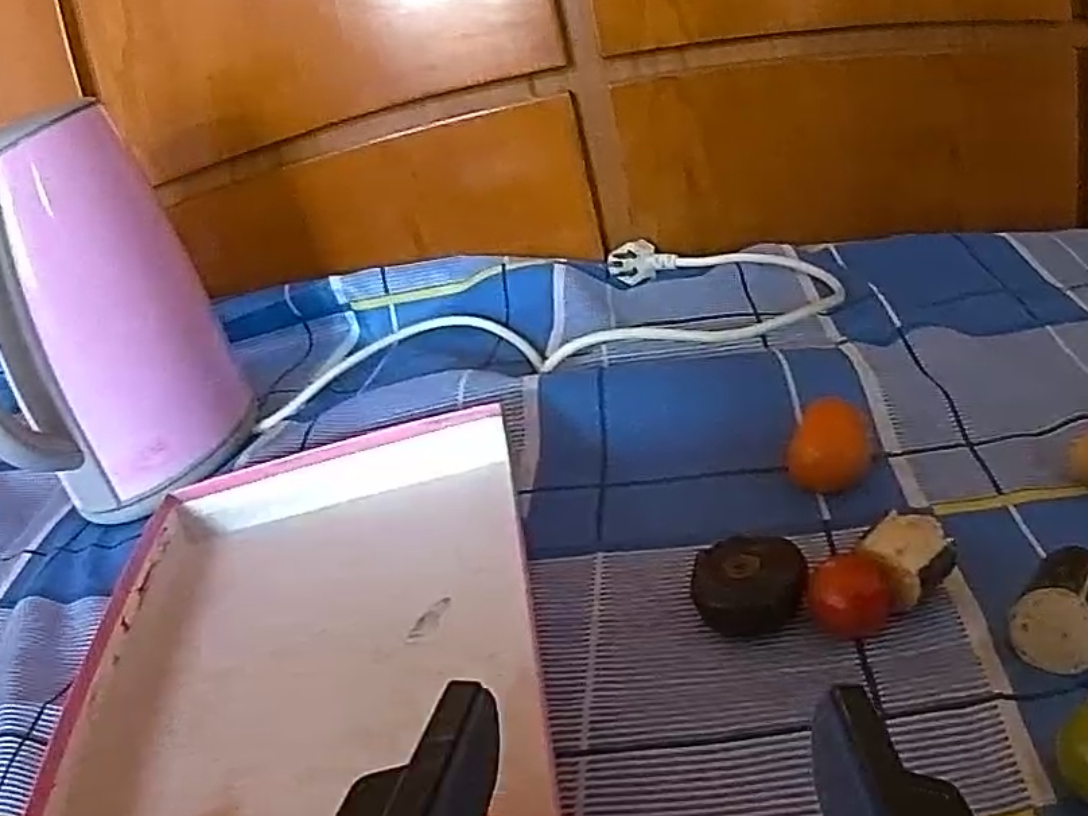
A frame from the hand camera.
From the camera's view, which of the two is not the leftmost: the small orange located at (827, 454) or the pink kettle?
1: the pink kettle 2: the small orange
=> 2
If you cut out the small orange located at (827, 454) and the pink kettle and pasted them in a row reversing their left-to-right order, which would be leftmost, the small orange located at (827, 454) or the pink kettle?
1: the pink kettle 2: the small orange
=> 2
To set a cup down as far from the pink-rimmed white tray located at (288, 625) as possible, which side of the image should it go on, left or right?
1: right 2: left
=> 1
